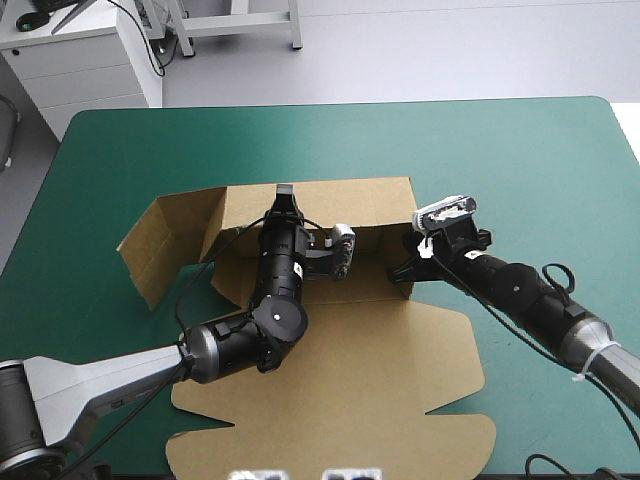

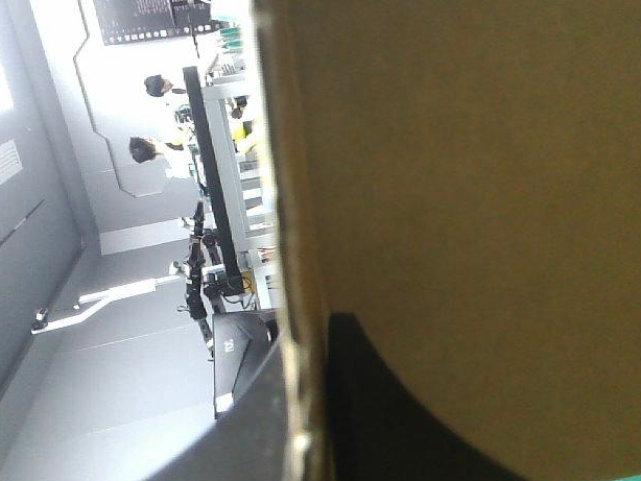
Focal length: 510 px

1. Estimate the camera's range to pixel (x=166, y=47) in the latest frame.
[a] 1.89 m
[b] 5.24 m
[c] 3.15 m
[b] 5.24 m
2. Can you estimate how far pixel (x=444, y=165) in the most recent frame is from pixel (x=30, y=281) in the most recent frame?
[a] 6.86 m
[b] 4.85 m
[b] 4.85 m
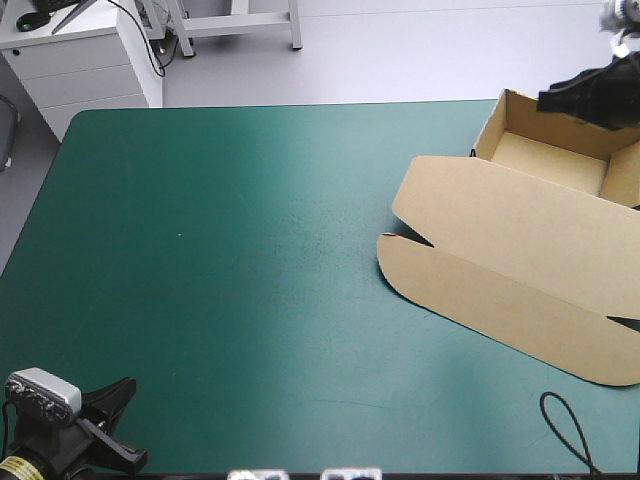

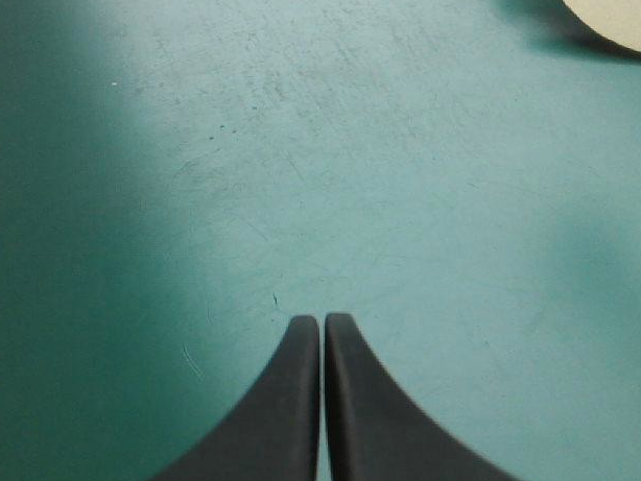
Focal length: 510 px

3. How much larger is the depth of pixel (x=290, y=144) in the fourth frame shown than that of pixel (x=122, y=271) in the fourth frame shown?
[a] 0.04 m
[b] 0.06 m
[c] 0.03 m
[b] 0.06 m
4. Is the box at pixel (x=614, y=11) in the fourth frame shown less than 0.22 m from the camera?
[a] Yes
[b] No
[b] No
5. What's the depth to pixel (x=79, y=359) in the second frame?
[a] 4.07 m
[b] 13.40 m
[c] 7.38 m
[a] 4.07 m
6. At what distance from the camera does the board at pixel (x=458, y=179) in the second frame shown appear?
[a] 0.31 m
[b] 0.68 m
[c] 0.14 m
[c] 0.14 m
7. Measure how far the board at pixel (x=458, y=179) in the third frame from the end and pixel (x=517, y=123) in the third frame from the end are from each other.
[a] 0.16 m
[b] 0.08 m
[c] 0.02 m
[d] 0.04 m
[c] 0.02 m
